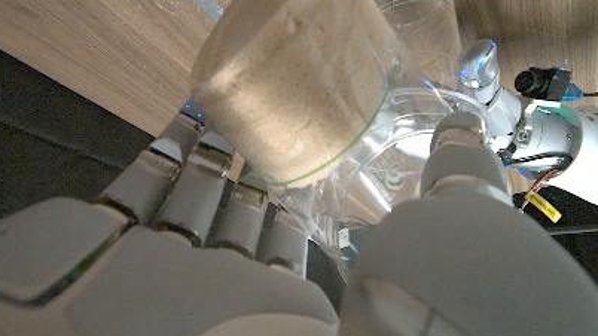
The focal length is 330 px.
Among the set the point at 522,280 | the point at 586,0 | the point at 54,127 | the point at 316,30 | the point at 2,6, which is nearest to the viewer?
the point at 522,280

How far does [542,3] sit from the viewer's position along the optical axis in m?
0.40

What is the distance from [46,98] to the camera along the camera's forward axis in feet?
1.47

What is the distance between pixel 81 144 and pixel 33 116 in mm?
67

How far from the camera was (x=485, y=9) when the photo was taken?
15.95 inches

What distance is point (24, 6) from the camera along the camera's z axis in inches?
14.15

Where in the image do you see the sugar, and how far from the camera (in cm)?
(292, 81), 10.2 cm

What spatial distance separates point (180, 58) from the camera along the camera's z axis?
0.44 meters

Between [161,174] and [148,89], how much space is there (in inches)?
17.00

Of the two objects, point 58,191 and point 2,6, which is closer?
point 2,6

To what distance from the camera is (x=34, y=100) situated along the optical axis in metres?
0.43

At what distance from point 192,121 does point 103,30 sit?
1.179 feet

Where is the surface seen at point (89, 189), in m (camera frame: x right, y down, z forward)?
(-0.310, 0.029, 0.463)

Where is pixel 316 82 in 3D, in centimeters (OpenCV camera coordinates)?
(0.5, -2.4, 10.3)

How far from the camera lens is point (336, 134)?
112 mm

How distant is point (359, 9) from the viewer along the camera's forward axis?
4.36 inches

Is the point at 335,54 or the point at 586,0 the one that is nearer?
the point at 335,54
